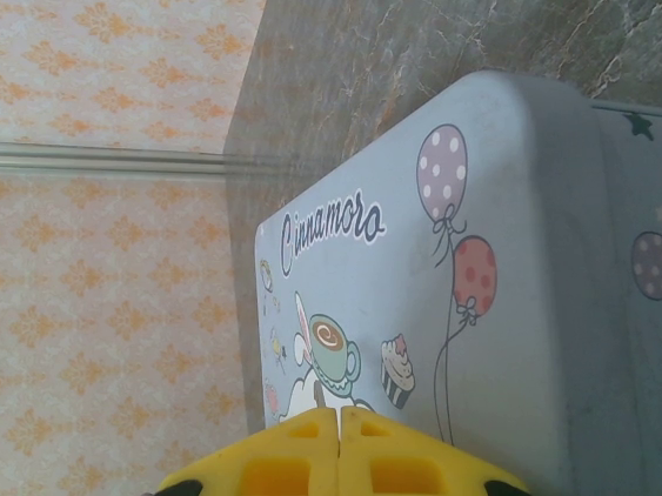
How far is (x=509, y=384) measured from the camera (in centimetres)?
6.8

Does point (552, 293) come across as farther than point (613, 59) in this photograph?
No

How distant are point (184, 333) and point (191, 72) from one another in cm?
38.9

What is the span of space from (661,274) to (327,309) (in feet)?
0.269

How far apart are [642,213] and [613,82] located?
0.253 feet

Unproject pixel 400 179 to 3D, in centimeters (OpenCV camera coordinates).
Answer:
(1.4, -1.4, 9.5)

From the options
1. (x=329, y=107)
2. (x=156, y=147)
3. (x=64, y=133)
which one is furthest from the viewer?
(x=156, y=147)

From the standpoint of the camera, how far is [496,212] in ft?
0.231

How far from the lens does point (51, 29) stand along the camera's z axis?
1.678 ft

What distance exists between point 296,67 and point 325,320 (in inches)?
12.47

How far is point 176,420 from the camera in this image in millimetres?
687

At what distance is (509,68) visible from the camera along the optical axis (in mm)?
167

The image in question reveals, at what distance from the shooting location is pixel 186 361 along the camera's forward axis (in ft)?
2.357

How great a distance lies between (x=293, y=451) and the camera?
0.235ft

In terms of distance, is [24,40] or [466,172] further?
[24,40]

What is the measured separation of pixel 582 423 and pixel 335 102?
0.286 m

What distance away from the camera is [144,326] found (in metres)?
0.713

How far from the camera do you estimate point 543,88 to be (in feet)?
0.227

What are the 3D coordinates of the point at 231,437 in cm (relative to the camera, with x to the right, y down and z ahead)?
(-15.4, 29.3, 70.5)

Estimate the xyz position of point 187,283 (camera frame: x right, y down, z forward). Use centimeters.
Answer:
(-23.5, 5.9, 75.7)

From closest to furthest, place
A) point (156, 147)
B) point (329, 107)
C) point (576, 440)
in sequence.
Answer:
point (576, 440) → point (329, 107) → point (156, 147)

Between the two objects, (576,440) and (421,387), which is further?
(421,387)

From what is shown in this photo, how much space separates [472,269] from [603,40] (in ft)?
0.334
